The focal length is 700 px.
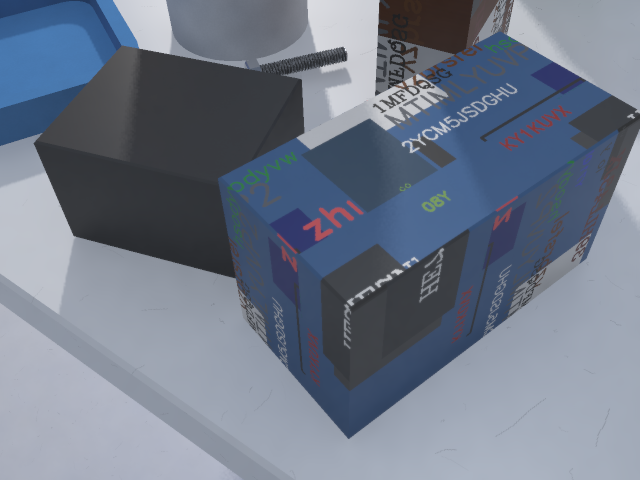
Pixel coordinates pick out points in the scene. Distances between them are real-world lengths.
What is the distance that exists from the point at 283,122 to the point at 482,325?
0.339ft

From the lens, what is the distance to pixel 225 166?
0.240m

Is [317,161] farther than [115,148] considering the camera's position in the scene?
No

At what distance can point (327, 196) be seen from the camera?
0.200 meters

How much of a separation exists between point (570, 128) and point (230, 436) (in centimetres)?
14.6

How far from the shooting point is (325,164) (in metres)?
0.209

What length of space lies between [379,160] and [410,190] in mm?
15

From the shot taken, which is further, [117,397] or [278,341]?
[117,397]

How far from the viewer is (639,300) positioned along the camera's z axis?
26.3 centimetres

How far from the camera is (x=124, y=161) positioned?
0.243 metres

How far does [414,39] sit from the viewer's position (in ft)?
0.994

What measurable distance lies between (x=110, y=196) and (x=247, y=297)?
6.6cm

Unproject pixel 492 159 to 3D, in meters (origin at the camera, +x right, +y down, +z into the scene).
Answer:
(0.051, -0.024, 0.209)

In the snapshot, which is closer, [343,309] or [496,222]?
[343,309]

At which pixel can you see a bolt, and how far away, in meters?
[301,62], 0.352 meters

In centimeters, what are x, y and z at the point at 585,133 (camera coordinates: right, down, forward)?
(8.1, -3.3, 21.6)

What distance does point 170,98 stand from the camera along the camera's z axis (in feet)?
0.872

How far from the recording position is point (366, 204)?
198mm
